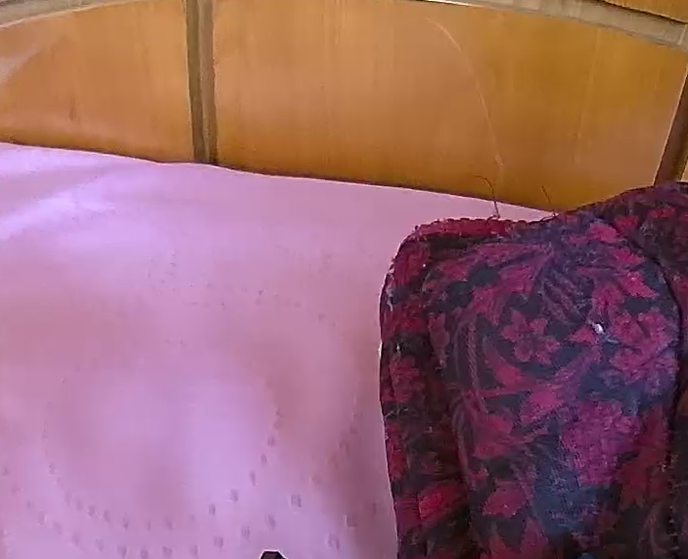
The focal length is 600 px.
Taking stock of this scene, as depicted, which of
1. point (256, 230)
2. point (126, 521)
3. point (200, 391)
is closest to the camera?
point (126, 521)

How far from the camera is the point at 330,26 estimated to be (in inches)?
17.09

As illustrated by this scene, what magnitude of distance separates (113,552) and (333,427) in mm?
93

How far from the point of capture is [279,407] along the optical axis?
0.759 feet

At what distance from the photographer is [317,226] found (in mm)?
362

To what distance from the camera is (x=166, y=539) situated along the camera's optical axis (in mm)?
180

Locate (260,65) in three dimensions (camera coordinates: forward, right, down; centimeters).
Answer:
(45.9, -6.9, -17.2)

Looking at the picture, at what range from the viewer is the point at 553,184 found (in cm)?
46.3

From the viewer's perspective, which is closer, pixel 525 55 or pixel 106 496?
pixel 106 496

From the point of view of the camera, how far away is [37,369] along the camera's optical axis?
24.9 centimetres

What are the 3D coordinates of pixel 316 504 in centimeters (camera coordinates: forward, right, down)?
(19.2, -1.0, 7.4)

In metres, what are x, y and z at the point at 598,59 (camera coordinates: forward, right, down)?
(0.402, 0.178, -0.172)

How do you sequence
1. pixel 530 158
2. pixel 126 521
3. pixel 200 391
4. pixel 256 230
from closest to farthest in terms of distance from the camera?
pixel 126 521
pixel 200 391
pixel 256 230
pixel 530 158

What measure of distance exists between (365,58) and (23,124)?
1.074 ft

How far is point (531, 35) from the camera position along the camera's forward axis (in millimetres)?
406

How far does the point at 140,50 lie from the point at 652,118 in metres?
0.409

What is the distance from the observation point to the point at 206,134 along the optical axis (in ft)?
1.638

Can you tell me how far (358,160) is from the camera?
486 millimetres

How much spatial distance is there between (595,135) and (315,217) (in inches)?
9.04

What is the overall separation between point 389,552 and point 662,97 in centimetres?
39.4

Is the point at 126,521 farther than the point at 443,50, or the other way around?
the point at 443,50

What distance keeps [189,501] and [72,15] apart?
443mm

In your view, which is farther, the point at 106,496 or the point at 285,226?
the point at 285,226
